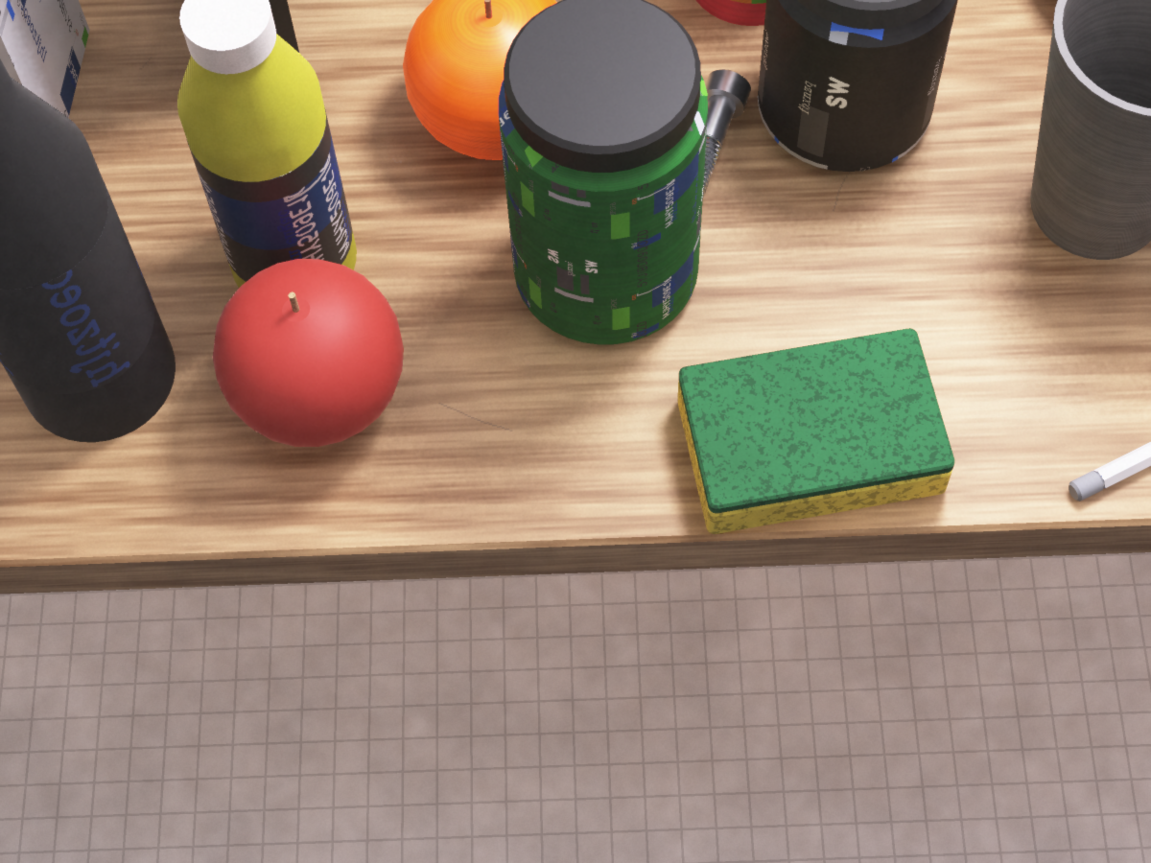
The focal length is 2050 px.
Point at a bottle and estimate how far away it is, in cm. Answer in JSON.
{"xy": [260, 140], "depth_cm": 70.6}
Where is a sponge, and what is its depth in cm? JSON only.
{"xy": [813, 431], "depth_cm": 74.9}
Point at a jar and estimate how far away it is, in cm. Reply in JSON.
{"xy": [603, 167], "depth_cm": 68.6}
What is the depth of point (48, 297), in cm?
68.8
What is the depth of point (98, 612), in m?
1.434
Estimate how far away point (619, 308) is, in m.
0.765
